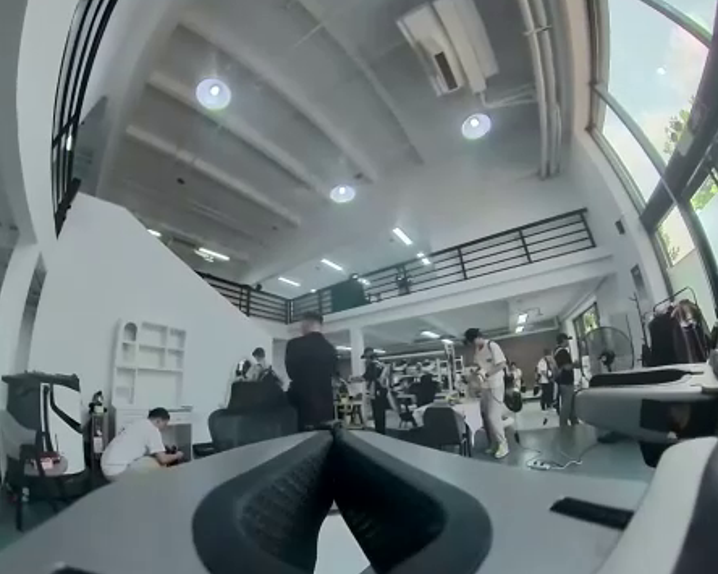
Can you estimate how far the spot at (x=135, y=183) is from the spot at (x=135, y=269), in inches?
177.3 in.
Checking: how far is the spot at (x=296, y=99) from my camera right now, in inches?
178.4 in.
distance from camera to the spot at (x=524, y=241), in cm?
498.6 cm.
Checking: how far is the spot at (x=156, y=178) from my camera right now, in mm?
5374 mm.
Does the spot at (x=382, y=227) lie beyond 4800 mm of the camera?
Yes.
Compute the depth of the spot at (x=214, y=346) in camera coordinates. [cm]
396.0 cm.
